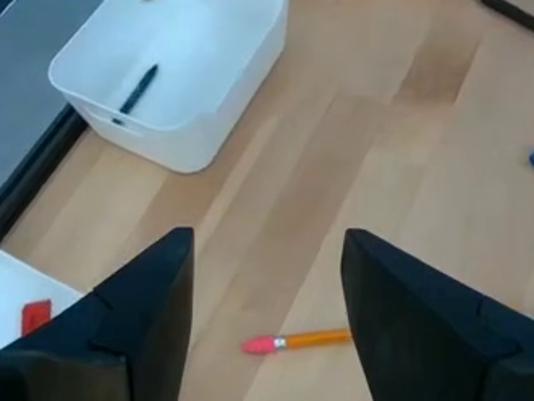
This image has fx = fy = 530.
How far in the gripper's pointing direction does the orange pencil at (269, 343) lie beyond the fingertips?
20.6 centimeters
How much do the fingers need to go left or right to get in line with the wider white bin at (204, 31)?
left: 2.9 centimeters
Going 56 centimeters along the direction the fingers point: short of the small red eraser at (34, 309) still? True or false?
false
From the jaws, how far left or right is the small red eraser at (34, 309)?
left: 15.4 centimeters
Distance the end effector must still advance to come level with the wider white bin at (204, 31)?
44.2 centimeters
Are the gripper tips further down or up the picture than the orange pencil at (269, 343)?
up
